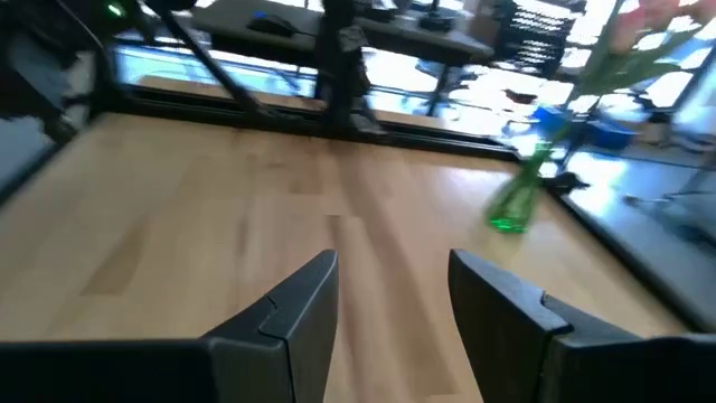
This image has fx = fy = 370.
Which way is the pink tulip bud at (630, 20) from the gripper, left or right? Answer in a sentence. Relative to my fingers, the pink tulip bud at (630, 20) is on my right.
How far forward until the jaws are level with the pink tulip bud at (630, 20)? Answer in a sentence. The axial distance from the jaws to the pink tulip bud at (630, 20) is 0.333 metres.
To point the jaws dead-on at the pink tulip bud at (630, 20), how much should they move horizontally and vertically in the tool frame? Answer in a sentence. The in-plane displacement from the gripper axis to the pink tulip bud at (630, 20) amounts to 0.268 metres right and 0.103 metres up.
